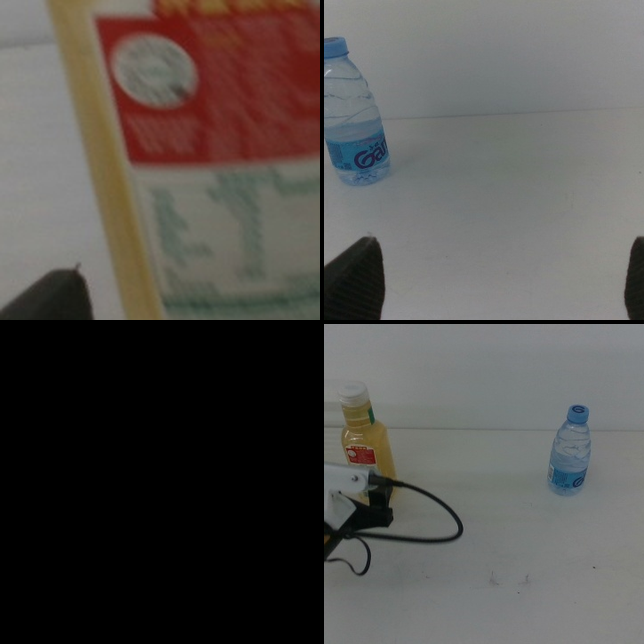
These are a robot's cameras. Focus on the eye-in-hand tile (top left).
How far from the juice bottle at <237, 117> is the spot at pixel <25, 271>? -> 14.3 cm
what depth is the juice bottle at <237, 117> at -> 13.0 cm
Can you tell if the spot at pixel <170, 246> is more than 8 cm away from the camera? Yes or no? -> Yes
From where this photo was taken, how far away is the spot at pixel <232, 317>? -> 16.2 cm
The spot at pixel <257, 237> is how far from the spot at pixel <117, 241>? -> 2.8 cm
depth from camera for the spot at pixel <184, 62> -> 12.5 cm
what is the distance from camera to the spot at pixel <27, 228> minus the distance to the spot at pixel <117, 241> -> 11.2 cm
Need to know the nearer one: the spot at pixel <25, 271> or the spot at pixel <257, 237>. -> The spot at pixel <257, 237>
